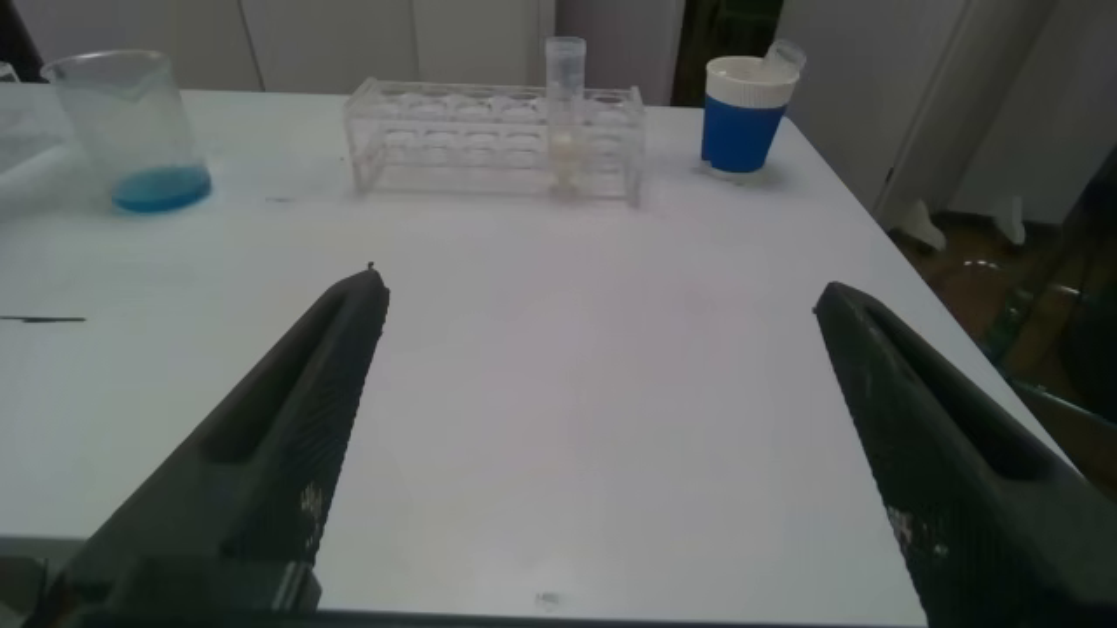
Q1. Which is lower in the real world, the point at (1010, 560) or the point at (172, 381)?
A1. the point at (172, 381)

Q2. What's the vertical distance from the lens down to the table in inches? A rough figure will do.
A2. 9 inches

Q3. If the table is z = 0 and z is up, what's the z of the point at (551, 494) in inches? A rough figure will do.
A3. 0 inches

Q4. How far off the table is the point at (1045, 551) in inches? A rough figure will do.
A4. 7 inches

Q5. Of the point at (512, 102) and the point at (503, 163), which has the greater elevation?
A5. the point at (512, 102)

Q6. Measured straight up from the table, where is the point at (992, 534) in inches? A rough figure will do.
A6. 7 inches

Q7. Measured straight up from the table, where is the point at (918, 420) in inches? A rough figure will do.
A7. 7 inches

